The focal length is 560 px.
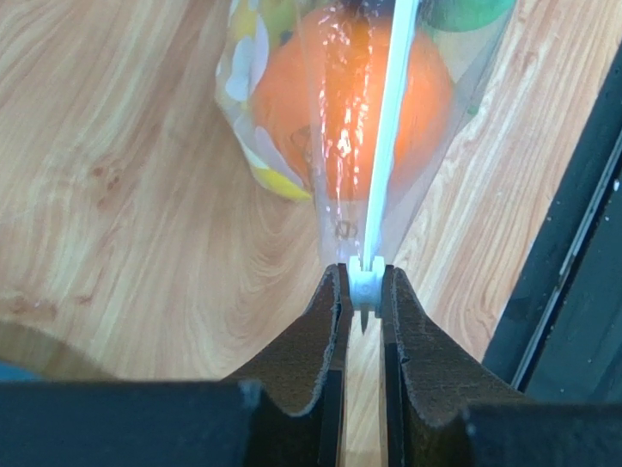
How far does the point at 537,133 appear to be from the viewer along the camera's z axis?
372 mm

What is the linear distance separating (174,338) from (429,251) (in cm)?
17.5

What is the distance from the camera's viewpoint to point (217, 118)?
0.354m

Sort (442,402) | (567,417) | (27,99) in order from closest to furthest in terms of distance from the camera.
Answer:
(567,417) → (442,402) → (27,99)

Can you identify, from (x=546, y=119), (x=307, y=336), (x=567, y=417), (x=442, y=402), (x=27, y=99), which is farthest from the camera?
(x=546, y=119)

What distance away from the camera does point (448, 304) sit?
37.9cm

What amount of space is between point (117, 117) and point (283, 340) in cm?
28.9

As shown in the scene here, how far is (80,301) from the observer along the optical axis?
0.359 meters

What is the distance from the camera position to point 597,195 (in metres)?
0.382

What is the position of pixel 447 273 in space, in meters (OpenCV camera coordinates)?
(0.094, 0.027, 0.377)

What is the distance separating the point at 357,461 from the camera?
38.4 cm

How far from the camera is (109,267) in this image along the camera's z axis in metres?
0.358

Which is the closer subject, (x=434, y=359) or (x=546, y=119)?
(x=434, y=359)

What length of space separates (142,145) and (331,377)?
0.298m

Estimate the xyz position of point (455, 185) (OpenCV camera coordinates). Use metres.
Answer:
(0.099, -0.033, 0.371)

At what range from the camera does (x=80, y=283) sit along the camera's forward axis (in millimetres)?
358

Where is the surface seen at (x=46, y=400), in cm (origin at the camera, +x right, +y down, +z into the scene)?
(-1.6, 1.0, 3.5)

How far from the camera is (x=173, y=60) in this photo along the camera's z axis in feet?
1.141

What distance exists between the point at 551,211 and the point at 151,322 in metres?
0.279

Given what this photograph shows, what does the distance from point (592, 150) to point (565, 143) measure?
23 mm

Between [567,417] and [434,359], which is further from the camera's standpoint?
[434,359]

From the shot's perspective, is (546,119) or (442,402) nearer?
(442,402)

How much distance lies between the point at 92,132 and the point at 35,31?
0.215 feet
